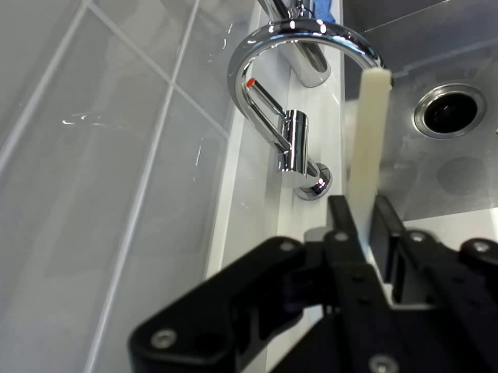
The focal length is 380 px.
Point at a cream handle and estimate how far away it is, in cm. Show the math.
Pixel: (369, 140)
Edges: (352, 152), (381, 156)
Apparent size = √((381 - 352)² + (156 - 152)²) = 29 px
True size ≈ 1.2 cm
Depth = focal length · true size / apparent size = 380 · 1.2 / 29 = 15.7 cm
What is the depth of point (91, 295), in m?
0.28
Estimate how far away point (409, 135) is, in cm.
68.5
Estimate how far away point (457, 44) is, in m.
0.73
